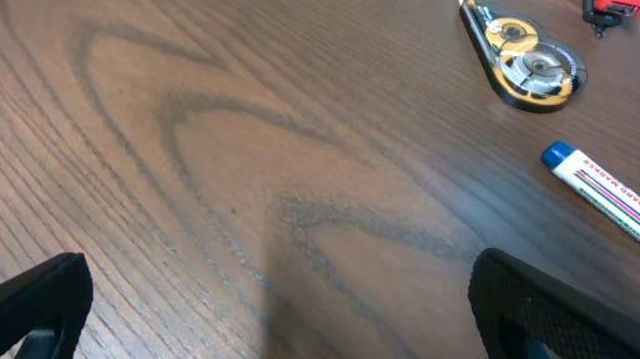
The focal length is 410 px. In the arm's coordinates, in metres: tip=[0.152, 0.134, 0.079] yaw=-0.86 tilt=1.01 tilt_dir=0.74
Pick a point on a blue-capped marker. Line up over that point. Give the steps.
Blue-capped marker: pixel (633, 213)
Spot straight below the gripper: (286, 332)
Error right in the picture ≈ 0.156 m
Error up in the picture ≈ 0.045 m
Picture right, in the arm's axes = (cos(yaw), sin(yaw)) = (cos(-0.86), sin(-0.86)) = (0.652, -0.758)
Picture up, in the arm's axes = (-sin(yaw), cos(yaw)) = (0.758, 0.652)
Move = error right · picture right + error up · picture up = 0.156 · (0.652, -0.758) + 0.045 · (0.758, 0.652) = (0.136, -0.089) m
Target = tip + move = (0.152, 0.134) + (0.136, -0.089) = (0.288, 0.045) m
Length of the move = √(0.136² + (-0.089)²) = 0.163 m
Lined up to begin with (within 0.02 m)? 0.163 ≥ 0.02, so no
